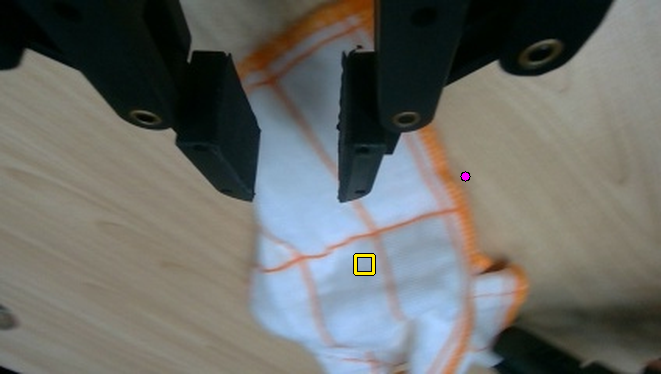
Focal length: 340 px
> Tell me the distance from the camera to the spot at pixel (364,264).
0.174 meters
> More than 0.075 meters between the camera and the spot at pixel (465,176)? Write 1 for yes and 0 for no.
1
